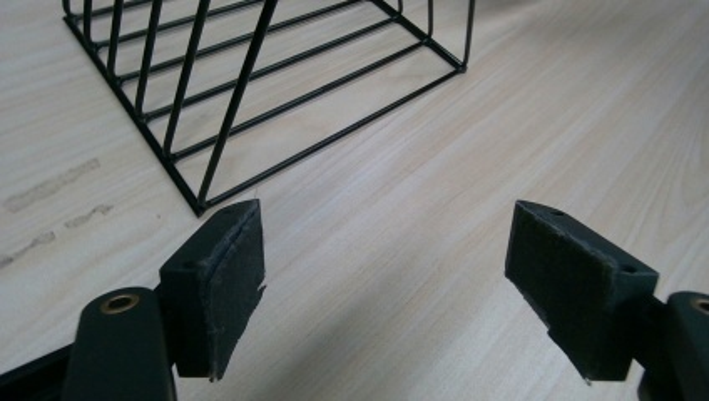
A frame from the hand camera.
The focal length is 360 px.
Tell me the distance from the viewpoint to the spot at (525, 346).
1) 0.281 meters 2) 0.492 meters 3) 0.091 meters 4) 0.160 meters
4

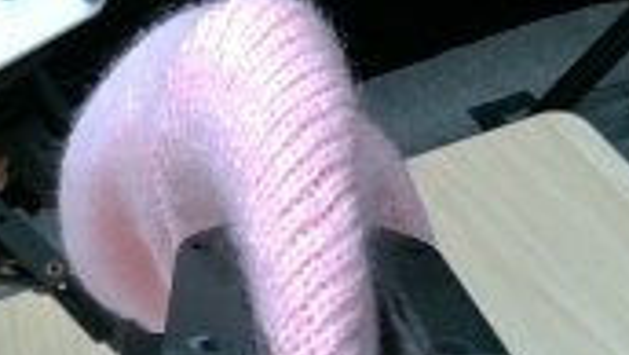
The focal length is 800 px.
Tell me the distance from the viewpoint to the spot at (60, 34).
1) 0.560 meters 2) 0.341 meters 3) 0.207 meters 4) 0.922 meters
3

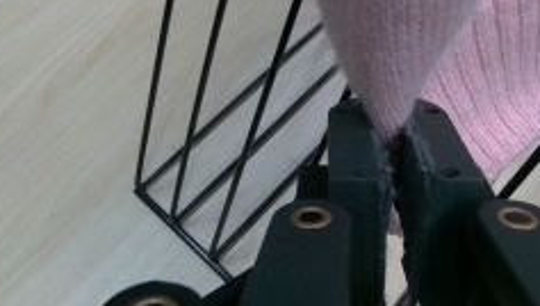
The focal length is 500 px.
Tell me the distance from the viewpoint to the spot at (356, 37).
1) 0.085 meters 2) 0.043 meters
1

